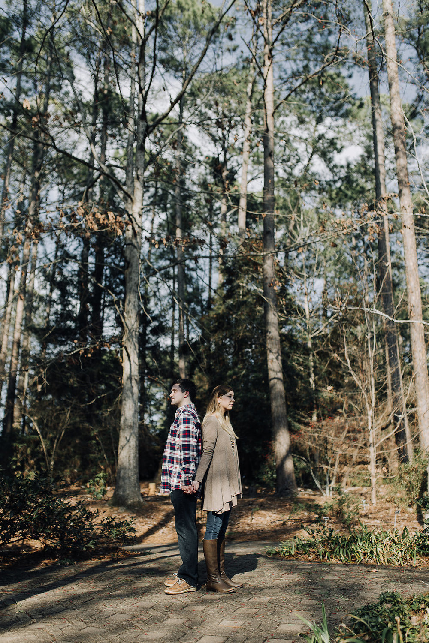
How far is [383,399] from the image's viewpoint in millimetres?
11359

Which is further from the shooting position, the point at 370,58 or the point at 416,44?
the point at 416,44

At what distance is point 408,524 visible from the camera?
27.0 ft

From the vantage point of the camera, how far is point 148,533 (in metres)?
8.42

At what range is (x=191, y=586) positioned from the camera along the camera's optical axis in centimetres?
394

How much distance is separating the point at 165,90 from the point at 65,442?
11291 millimetres

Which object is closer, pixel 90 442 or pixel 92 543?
pixel 92 543

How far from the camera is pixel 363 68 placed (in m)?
9.41

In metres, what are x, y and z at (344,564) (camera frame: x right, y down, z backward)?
(1.31, 2.44, -4.88)

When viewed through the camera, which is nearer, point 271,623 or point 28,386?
point 271,623

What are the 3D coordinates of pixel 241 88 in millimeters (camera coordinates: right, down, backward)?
(1007, -8753, -18219)

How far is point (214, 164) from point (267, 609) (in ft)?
62.7

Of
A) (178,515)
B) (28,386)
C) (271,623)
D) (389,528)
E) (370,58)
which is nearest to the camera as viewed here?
(271,623)

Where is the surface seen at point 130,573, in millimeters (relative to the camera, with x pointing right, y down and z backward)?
(-818, 2457, -4730)

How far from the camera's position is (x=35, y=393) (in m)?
16.4

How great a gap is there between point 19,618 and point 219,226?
10.2 meters

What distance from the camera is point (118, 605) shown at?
3617mm

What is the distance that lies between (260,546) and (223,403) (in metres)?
3.51

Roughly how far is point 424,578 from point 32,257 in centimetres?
2040

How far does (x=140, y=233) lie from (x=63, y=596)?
7.77 metres

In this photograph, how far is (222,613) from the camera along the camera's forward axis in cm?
337

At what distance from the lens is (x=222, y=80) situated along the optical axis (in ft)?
38.6

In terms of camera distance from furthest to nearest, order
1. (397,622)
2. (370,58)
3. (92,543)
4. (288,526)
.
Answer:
(370,58)
(288,526)
(92,543)
(397,622)
